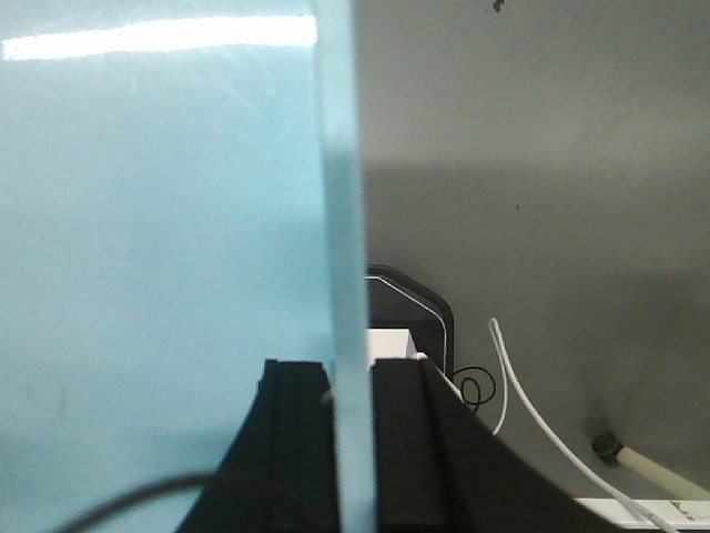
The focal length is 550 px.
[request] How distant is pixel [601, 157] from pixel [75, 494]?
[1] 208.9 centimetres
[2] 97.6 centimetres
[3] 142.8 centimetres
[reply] 2
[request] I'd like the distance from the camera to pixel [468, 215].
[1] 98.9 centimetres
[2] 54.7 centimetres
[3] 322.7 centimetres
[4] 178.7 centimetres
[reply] 1
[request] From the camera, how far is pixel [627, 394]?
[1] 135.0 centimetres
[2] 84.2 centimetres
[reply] 1
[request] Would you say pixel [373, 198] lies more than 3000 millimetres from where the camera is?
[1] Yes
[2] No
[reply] 2
